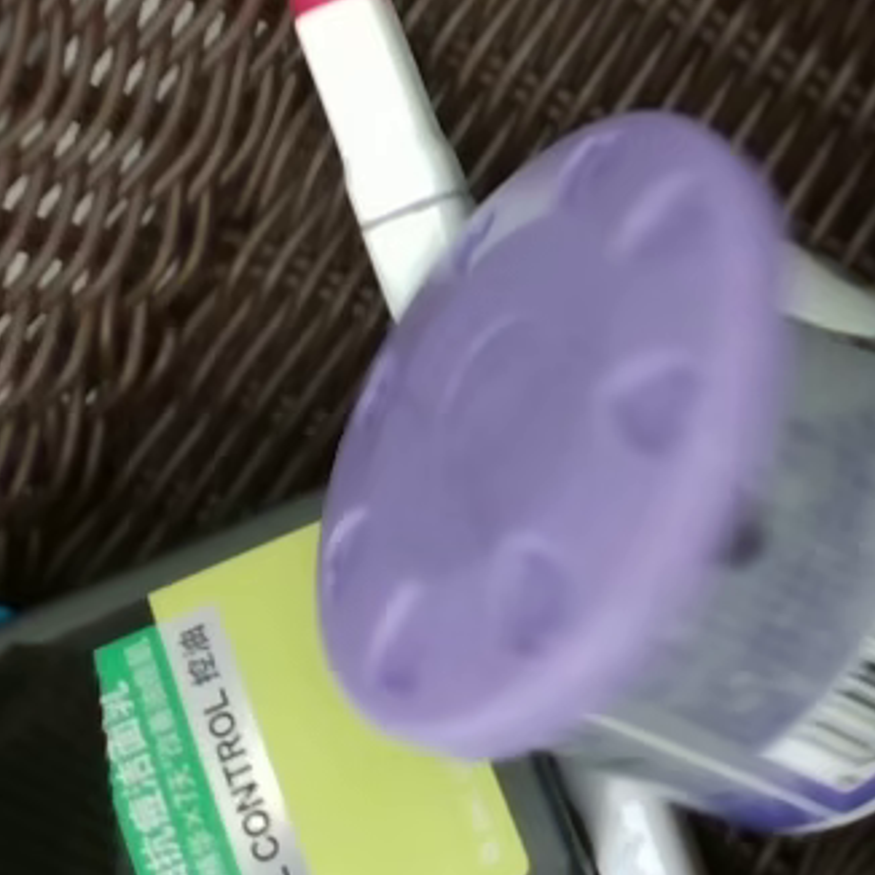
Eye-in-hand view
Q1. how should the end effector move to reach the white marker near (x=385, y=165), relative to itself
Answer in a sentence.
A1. Relative to the jaws and in their own frame, the white marker near (x=385, y=165) is 28 millimetres left, 7 millimetres up and 105 millimetres forward.

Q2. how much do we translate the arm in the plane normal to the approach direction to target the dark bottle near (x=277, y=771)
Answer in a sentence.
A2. To center the dark bottle near (x=277, y=771) on the tool axis, the gripper moves 37 millimetres left and 47 millimetres down.

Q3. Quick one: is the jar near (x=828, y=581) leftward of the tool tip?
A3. No.

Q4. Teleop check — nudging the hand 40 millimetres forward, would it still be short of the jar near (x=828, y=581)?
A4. No.

